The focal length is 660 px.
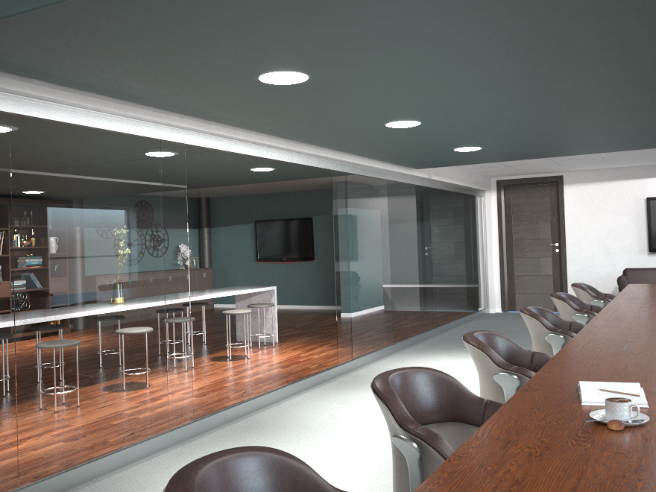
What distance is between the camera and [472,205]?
33.0 ft

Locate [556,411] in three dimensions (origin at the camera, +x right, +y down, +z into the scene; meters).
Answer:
(0.65, 0.47, 1.87)

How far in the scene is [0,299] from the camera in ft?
10.2

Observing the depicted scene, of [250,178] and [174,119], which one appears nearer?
[174,119]

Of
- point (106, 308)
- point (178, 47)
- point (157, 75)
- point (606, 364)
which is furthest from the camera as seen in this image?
point (106, 308)

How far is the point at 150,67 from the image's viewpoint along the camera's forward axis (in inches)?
118

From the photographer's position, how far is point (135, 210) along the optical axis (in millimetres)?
3869

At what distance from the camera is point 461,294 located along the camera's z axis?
9432 mm

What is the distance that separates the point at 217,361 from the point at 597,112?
4.48m

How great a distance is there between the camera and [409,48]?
9.31 feet

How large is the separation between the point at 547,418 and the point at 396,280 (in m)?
5.54

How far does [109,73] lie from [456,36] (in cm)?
160

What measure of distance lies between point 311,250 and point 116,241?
337 inches

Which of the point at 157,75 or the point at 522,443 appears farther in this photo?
the point at 157,75

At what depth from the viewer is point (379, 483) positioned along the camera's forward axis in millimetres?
3320

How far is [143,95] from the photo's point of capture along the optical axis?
3551mm

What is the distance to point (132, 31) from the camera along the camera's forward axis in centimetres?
250

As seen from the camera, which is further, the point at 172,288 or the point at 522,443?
the point at 172,288

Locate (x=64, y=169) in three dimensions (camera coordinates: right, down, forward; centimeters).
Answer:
(-137, -40, 343)

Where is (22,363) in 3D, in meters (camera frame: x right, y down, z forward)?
(-1.46, 0.56, 3.20)

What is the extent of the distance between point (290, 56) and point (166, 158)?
4.99ft

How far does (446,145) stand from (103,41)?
374cm

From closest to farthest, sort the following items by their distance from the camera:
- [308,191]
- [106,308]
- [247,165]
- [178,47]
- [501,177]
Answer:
1. [178,47]
2. [106,308]
3. [247,165]
4. [501,177]
5. [308,191]
